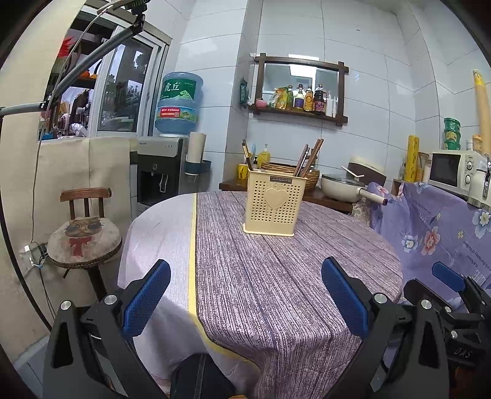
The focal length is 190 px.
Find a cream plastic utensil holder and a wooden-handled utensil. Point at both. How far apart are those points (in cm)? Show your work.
Cream plastic utensil holder: at (275, 194), depth ≈ 44.0 cm
Wooden-handled utensil: at (318, 147), depth ≈ 44.2 cm
Difference in the image plane ≈ 16.9 cm
Depth difference = 44.2 - 44.0 = 0.2 cm
Straight-line distance = √(difference in the image plane² + depth difference²) = √(16.9² + 0.2²) = 16.9 cm
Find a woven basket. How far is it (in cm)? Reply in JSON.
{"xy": [272, 165], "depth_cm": 107.1}
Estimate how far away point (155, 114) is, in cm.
104.9
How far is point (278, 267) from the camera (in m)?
0.334
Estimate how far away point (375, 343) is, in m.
0.041
